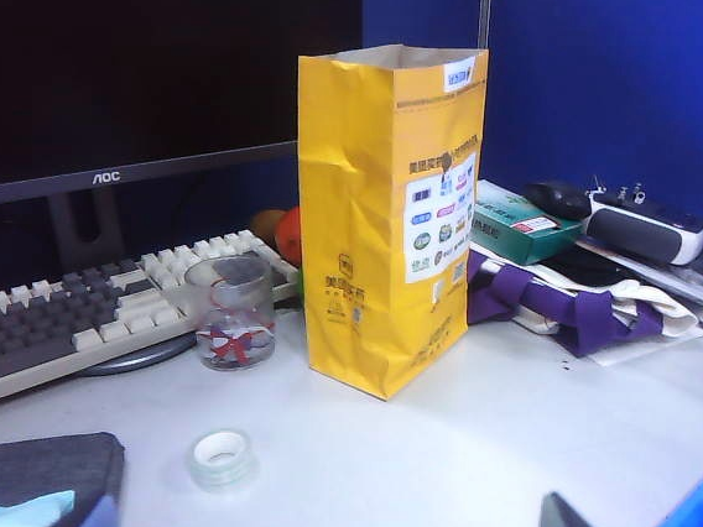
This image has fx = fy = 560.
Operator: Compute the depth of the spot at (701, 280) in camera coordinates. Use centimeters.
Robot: approx. 62.4 centimeters
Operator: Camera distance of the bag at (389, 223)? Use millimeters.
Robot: approx. 418 millimeters
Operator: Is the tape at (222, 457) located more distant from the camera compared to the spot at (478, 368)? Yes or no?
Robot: no
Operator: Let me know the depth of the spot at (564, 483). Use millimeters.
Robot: approx. 394 millimeters
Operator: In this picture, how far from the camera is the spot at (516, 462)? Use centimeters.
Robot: approx. 41.4 centimeters
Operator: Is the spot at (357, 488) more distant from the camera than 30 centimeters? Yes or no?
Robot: yes
